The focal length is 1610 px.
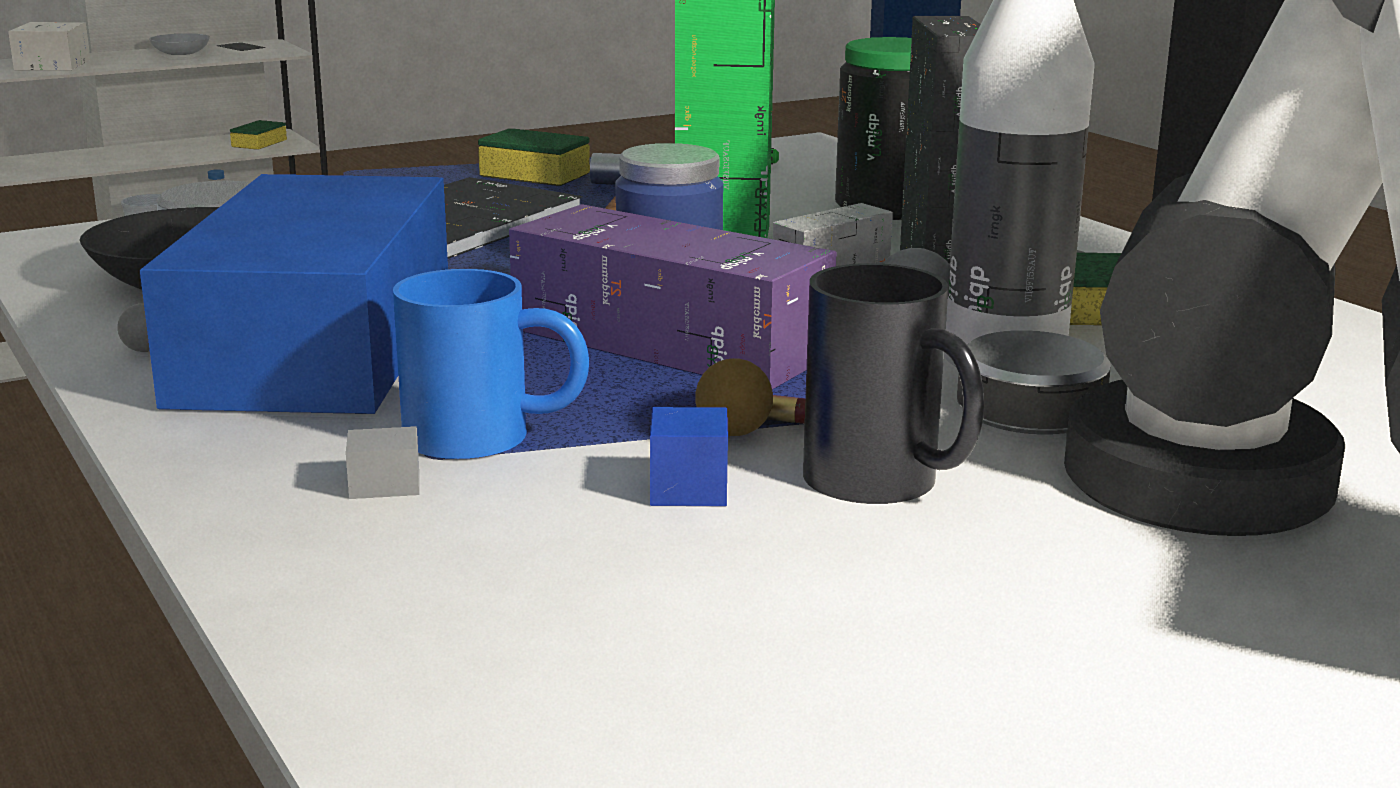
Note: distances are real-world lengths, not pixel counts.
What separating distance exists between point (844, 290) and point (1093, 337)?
284mm

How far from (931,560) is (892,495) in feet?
0.210

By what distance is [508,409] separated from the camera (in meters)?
0.859

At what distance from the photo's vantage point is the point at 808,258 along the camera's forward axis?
0.968 m

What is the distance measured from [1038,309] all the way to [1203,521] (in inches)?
8.83

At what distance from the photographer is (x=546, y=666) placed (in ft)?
2.168

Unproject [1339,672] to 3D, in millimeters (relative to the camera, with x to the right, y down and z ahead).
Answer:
(263, 115, 661)

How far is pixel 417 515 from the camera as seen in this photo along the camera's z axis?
79.3 centimetres

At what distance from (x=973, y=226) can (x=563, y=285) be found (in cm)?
25.8

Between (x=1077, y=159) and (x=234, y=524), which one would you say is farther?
(x=1077, y=159)

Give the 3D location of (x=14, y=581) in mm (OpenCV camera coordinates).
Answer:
(-916, 251, 2146)

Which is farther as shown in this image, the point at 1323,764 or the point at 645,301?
the point at 645,301

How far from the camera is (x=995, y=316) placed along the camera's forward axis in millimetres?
968

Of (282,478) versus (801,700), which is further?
(282,478)

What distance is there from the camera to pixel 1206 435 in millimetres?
789

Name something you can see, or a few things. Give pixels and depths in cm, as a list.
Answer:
- block (688, 456): 79.5 cm
- box (291, 294): 88.8 cm

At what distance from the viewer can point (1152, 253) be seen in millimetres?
751

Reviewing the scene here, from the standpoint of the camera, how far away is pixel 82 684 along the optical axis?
190.7cm
